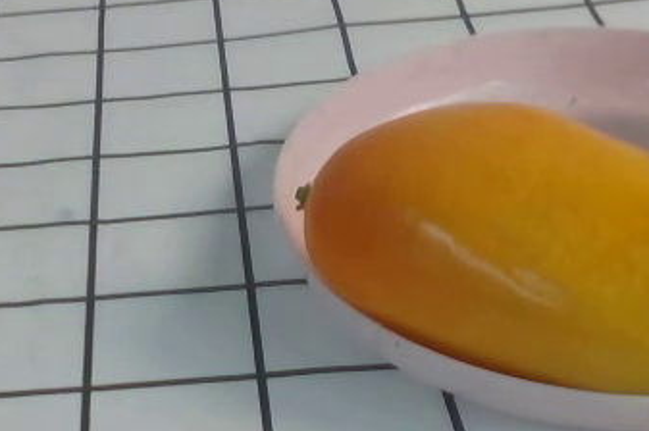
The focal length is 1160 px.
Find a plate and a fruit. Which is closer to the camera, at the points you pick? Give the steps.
Plate: at (615, 77), depth ≈ 38.3 cm
Fruit: at (513, 239), depth ≈ 27.4 cm
Depths: 27.4 < 38.3
Closer to the camera: fruit
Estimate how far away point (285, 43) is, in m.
0.44
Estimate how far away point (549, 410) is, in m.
0.28
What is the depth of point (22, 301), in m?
0.34
